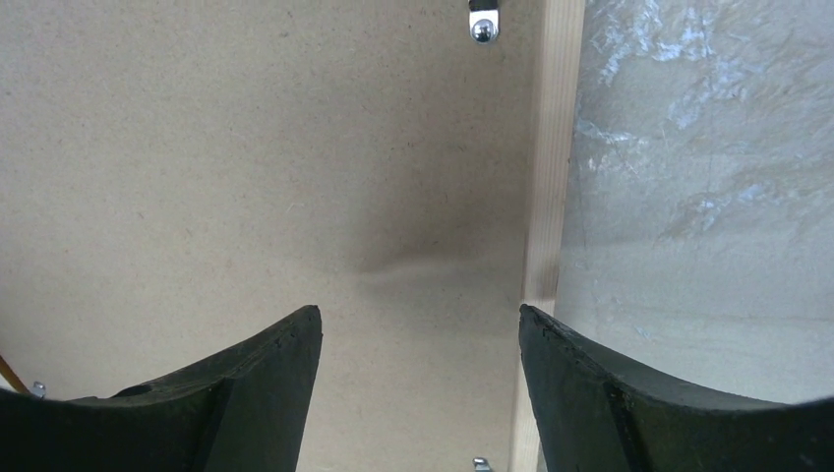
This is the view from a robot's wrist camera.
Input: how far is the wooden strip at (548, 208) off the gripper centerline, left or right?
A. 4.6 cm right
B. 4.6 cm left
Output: A
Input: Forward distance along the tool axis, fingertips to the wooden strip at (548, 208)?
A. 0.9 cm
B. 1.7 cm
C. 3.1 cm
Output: C
